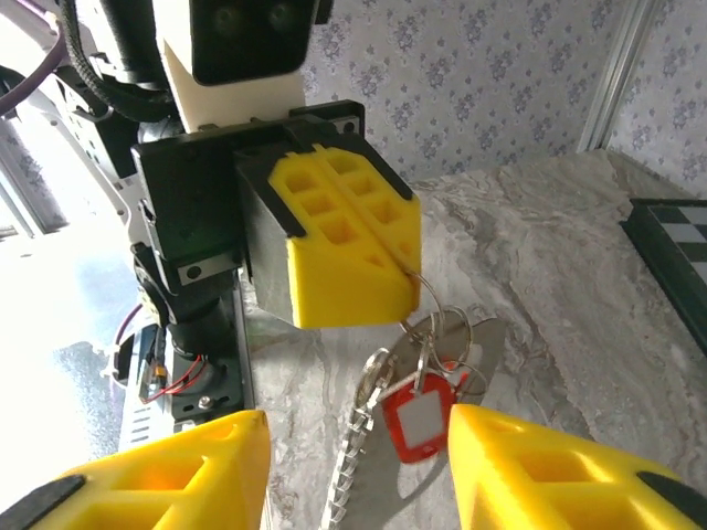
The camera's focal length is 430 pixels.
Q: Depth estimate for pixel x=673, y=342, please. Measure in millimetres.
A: about 476 millimeters
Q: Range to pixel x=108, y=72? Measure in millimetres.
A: about 219 millimeters
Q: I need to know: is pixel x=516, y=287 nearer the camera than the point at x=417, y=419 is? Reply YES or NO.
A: NO
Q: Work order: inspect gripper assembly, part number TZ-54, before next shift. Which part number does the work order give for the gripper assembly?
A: The part number is TZ-54.
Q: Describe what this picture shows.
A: A black robot arm with yellow gripper fingers holds a bunch of keyrings with a red tag above a marbled grey surface, with another pair of yellow fingers in the foreground.
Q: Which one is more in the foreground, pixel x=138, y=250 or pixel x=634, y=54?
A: pixel x=138, y=250
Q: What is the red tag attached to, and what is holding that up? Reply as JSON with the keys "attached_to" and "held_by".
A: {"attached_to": "metal keyrings", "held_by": "yellow gripper fingers"}
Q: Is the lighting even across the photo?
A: No, the left side is overexposed by bright light while the rest is dimmer.
